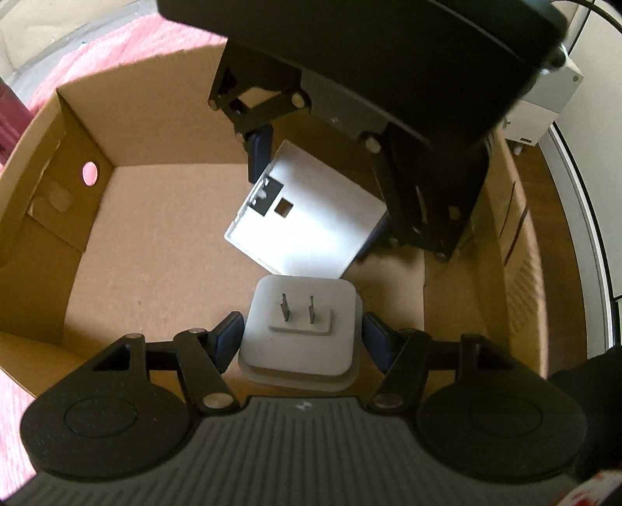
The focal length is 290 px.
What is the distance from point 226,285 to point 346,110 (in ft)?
0.53

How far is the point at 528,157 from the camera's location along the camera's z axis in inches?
40.70

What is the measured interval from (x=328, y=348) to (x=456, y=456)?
90 millimetres

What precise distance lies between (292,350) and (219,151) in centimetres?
19.6

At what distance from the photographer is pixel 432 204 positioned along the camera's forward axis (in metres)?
0.12

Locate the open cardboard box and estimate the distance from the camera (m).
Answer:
(128, 129), 0.219 m

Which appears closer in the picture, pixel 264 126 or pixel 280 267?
pixel 264 126

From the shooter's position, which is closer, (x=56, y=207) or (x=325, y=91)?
(x=325, y=91)

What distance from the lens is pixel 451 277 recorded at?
16.7 cm

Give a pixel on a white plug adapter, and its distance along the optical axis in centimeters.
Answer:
[299,331], 13.1 centimeters

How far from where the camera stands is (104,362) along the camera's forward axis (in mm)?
67

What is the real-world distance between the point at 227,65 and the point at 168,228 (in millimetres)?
164

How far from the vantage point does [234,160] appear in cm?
25.9

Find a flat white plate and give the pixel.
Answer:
[311,222]

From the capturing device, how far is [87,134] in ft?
0.70

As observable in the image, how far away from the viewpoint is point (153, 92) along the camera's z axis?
0.595 feet

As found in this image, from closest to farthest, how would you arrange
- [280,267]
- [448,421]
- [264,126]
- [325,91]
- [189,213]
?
1. [448,421]
2. [325,91]
3. [264,126]
4. [280,267]
5. [189,213]

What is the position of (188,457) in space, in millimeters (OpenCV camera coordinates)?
(-21, 39, 40)

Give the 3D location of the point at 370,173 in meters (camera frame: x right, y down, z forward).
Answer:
(0.060, -0.066, 0.251)

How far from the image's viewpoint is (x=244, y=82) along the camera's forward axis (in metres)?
0.13
